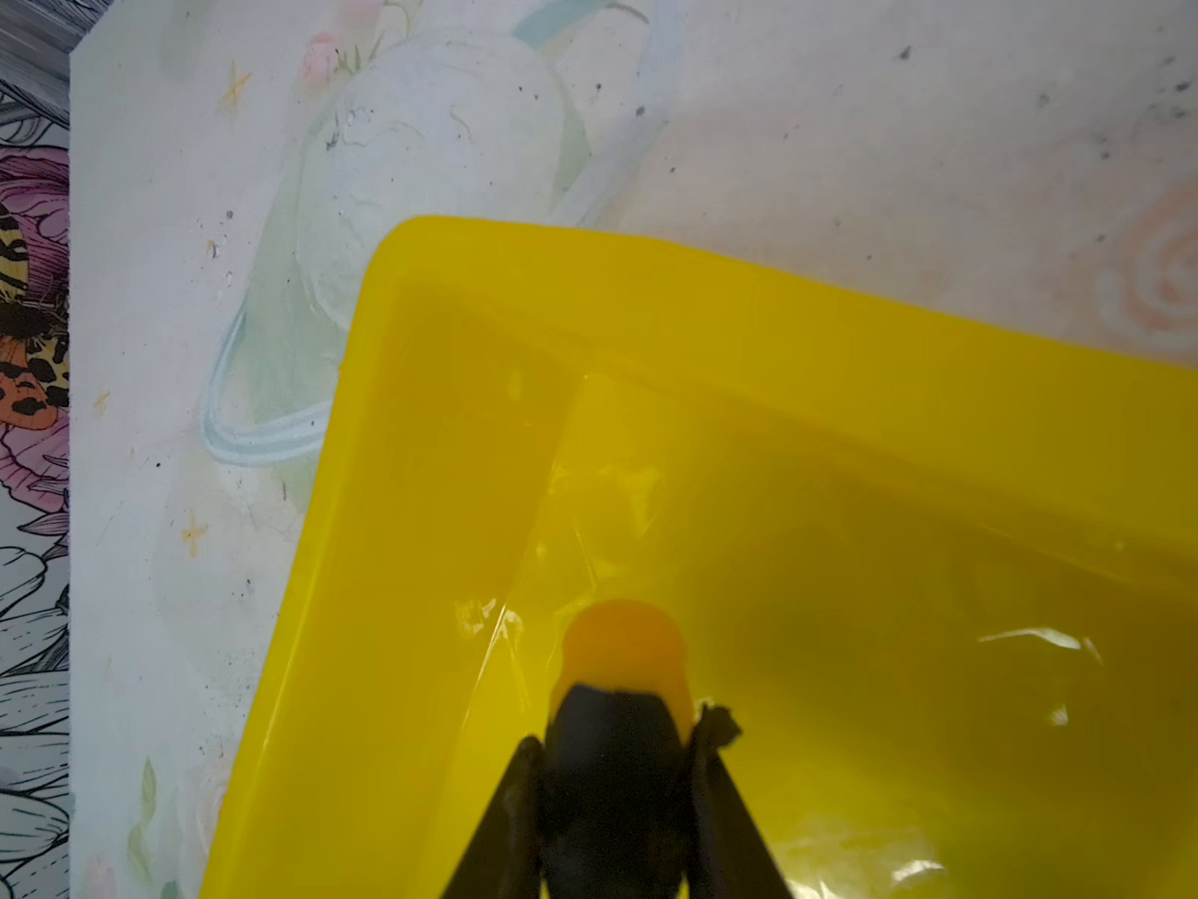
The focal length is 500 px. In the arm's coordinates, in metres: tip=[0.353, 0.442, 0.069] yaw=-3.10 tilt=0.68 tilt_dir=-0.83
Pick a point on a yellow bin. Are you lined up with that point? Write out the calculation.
Yellow bin: pixel (990, 554)
Going straight down, the gripper lands at: (696, 671)
Gap right in the picture ≈ 0.067 m
Gap up in the picture ≈ 0.033 m
Picture right, in the arm's axes = (cos(yaw), sin(yaw)) = (cos(-3.10), sin(-3.10)) = (-0.999, -0.042)
Picture up, in the arm's axes = (-sin(yaw), cos(yaw)) = (0.042, -0.999)
Move = gap right × picture right + gap up × picture up = 0.067 × (-0.999, -0.042) + 0.033 × (0.042, -0.999) = (-0.066, -0.036) m
Target = tip + move = (0.353, 0.442) + (-0.066, -0.036) = (0.287, 0.406) m
Length of the move = √((-0.066)² + (-0.036)²) = 0.075 m
Lined up (within 0.02 m)? 0.075 ≥ 0.02, so no
